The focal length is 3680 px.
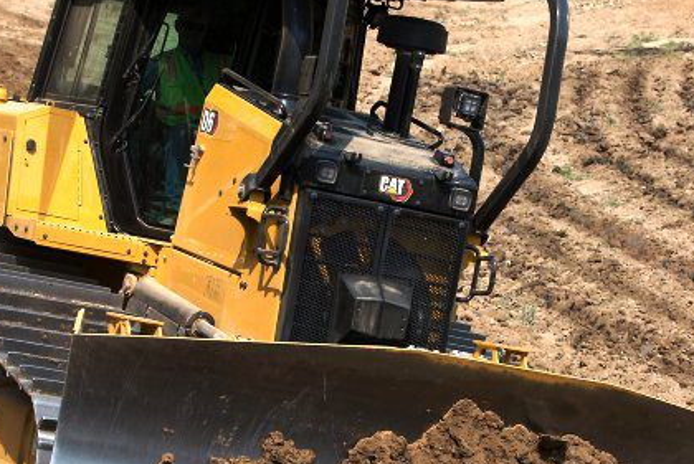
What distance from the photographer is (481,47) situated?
4065 centimetres

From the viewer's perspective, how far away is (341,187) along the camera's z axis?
15.4m

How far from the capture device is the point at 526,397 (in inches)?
574

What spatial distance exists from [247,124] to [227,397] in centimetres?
185

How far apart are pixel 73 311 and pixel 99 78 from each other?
1.52m

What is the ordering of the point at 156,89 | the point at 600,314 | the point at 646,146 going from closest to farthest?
the point at 156,89 → the point at 600,314 → the point at 646,146

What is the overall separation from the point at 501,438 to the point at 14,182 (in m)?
4.23

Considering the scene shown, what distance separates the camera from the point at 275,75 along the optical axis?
51.6 feet

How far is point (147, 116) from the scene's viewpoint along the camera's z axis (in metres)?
17.4

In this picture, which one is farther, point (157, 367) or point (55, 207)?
point (55, 207)

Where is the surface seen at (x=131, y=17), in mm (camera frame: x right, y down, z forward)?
(-1019, -1015, 17388)

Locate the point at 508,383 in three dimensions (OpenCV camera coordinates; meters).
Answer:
(0.63, 0.60, 14.47)

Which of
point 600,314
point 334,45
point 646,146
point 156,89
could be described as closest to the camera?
point 334,45

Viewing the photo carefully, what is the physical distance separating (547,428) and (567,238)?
16347 mm

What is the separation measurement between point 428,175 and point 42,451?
8.20 ft

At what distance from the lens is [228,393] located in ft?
46.6

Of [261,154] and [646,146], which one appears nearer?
[261,154]

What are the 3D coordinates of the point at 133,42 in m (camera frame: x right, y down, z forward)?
(-1.01, -0.90, 17.37)

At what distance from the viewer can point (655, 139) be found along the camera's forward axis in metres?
34.2

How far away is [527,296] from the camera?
29.1 m

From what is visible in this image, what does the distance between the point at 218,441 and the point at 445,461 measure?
882 mm

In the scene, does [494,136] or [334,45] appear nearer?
[334,45]

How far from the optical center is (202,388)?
14175mm
